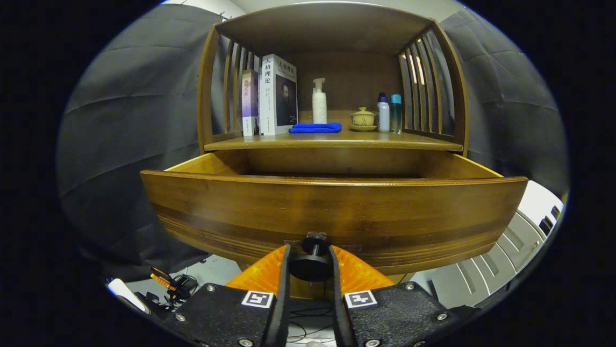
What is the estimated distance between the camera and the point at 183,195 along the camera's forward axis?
0.17 metres

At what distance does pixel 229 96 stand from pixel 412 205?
48.5cm

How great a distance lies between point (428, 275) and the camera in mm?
650

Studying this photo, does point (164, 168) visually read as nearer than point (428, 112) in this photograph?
No

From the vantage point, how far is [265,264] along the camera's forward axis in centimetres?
10.6

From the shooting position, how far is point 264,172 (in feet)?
1.52

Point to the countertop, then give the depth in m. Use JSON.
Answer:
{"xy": [336, 141], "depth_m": 0.284}

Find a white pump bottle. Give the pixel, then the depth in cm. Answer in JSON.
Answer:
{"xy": [319, 103], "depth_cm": 50.1}

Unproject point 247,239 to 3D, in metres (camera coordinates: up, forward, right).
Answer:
(-0.083, 0.174, -0.067)

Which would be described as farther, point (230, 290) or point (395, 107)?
point (395, 107)

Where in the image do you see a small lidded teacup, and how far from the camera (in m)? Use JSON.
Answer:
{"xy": [363, 118], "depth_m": 0.472}

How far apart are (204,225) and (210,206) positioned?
0.129ft

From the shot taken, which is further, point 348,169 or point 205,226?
point 348,169

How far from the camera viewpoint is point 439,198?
13.3cm

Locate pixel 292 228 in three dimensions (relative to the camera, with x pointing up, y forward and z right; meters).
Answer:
(-0.060, 0.161, -0.015)

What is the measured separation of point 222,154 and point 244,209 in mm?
249

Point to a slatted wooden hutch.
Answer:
[443, 81]

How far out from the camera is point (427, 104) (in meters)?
0.36

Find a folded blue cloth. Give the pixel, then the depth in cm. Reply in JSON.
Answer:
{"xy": [315, 128], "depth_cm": 47.5}

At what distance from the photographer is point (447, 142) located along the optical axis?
0.903 feet

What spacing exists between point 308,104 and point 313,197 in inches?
21.76

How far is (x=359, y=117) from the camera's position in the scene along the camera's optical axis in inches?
18.71

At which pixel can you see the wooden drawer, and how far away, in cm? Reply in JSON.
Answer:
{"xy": [331, 210], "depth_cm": 15.0}
